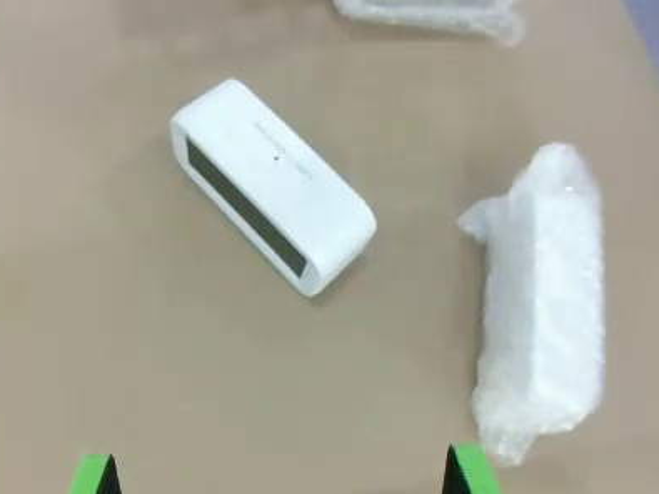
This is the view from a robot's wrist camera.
the bare clock at <272, 206> vs the spot at <221, 297> nearer	The bare clock at <272, 206>
range to the spot at <287, 389>	37.8 cm
closer: the spot at <125, 316> or the spot at <563, 34>	The spot at <125, 316>
depth of the spot at <492, 289>	38.6 cm
spatial distance the spot at <221, 297> to the bare clock at <272, 206>	8.6 cm
dist the spot at <287, 389> to the spot at <492, 289>	14.7 cm
